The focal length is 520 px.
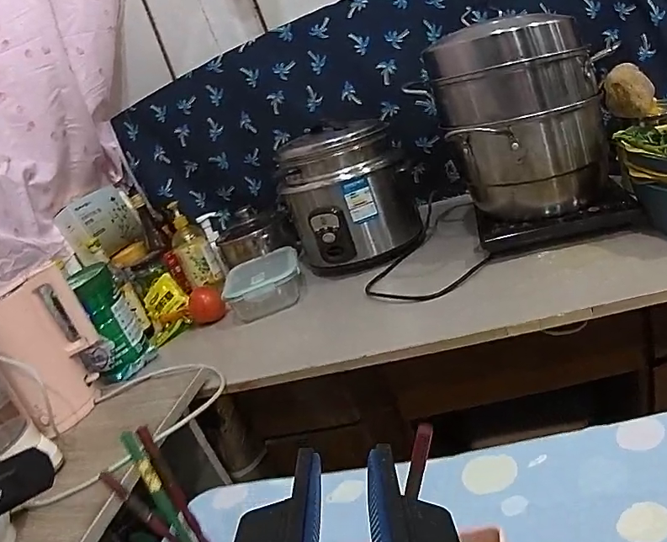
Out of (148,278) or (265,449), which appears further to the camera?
(148,278)

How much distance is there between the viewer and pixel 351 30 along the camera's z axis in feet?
3.544

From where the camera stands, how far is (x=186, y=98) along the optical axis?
1.225 m

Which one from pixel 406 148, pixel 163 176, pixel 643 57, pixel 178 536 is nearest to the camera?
pixel 178 536

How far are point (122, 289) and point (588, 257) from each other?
878mm

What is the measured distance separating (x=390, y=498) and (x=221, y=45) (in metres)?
1.358

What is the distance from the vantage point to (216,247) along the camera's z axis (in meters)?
1.221

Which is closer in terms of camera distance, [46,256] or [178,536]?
[178,536]

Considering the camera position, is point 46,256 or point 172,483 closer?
point 172,483

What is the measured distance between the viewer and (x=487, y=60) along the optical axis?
2.387 feet

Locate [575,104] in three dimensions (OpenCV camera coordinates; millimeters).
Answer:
(373, -269, 725)

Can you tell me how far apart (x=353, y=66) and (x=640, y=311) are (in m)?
0.784

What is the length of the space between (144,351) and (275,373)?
13.87 inches

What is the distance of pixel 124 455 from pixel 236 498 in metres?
0.170

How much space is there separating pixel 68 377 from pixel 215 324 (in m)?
0.332

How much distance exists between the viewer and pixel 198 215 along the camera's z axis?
139.7 cm

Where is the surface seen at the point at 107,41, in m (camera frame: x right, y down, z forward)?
(-0.595, -0.627, 1.205)

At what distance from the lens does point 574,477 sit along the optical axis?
40.5 centimetres

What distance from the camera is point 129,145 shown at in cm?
130.8

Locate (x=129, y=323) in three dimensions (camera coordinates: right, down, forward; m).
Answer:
(-0.384, 0.092, 0.929)

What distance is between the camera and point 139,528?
27.57 inches

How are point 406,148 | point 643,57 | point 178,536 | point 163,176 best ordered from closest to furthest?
point 178,536, point 643,57, point 406,148, point 163,176

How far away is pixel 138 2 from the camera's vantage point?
1.240 meters
